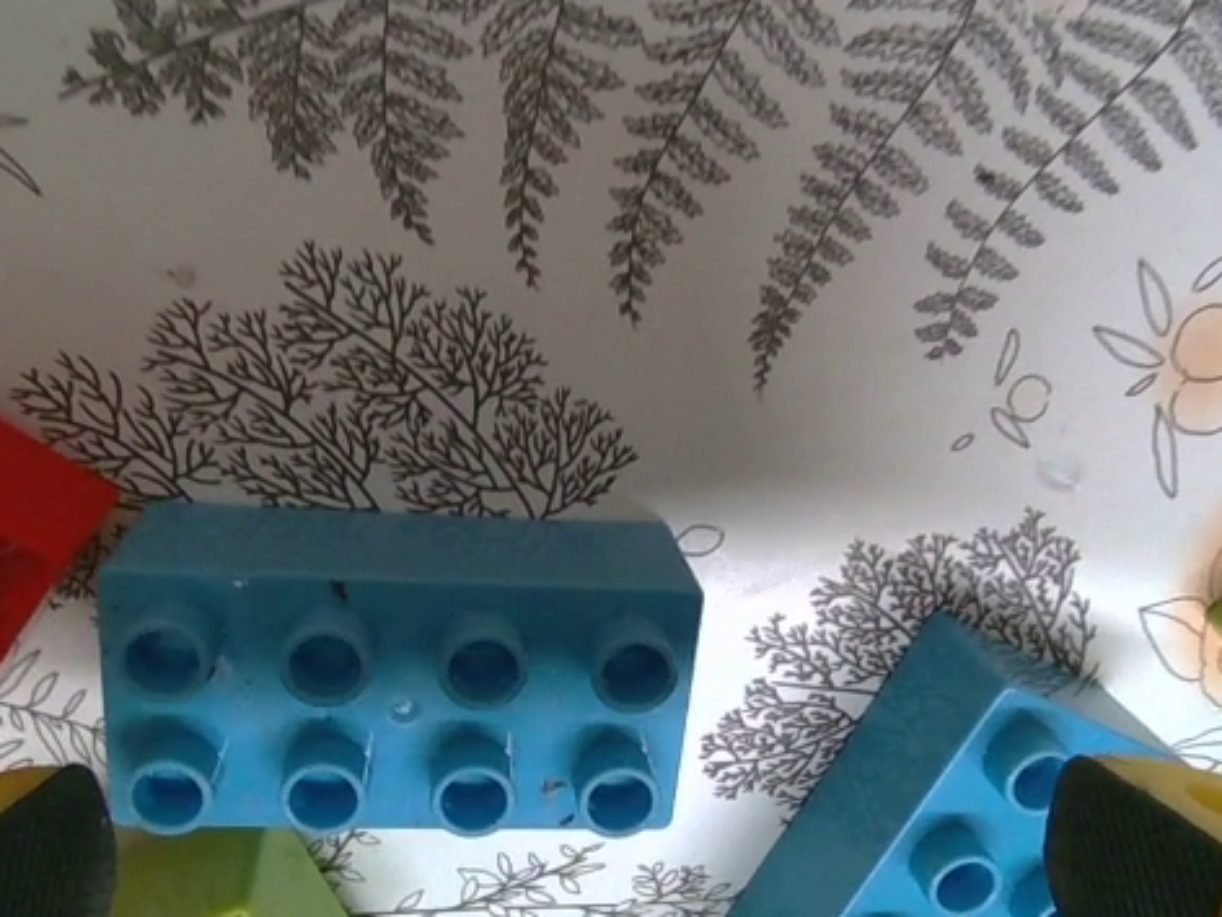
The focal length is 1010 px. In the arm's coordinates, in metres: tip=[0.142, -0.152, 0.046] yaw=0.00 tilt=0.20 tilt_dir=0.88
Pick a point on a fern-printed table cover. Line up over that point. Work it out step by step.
Fern-printed table cover: at (845, 192)
Going straight down, the gripper lands at: (552, 700)
Error right in the image ≈ 0.038 m
Error up in the image ≈ 0.053 m
Image right, in the arm's axes = (cos(yaw), sin(yaw)) = (cos(0.00), sin(0.00)) = (1.000, 0.000)
Image up, in the arm's axes = (-sin(yaw), cos(yaw)) = (0.000, 1.000)
Move = error right × image right + error up × image up = 0.038 × (1.000, 0.000) + 0.053 × (0.000, 1.000) = (0.038, 0.053) m
New position = tip + move = (0.142, -0.152) + (0.038, 0.053) = (0.180, -0.099) m
Length of the move = √(0.038² + 0.053²) = 0.065 m
Lined up to begin with (within 0.02 m)? 0.065 ≥ 0.02, so no
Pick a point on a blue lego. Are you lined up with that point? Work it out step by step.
Blue lego: at (322, 672)
Going straight down, the gripper lands at: (552, 700)
Error right in the image ≈ -0.024 m
Error up in the image ≈ 0.006 m
Image right, in the arm's axes = (cos(yaw), sin(yaw)) = (cos(0.00), sin(0.00)) = (1.000, 0.000)
Image up, in the arm's axes = (-sin(yaw), cos(yaw)) = (0.000, 1.000)
Move = error right × image right + error up × image up = -0.024 × (1.000, 0.000) + 0.006 × (0.000, 1.000) = (-0.024, 0.006) m
New position = tip + move = (0.142, -0.152) + (-0.024, 0.006) = (0.118, -0.146) m
Length of the move = √((-0.024)² + 0.006²) = 0.025 m
Lined up (within 0.02 m)? 0.025 ≥ 0.02, so no
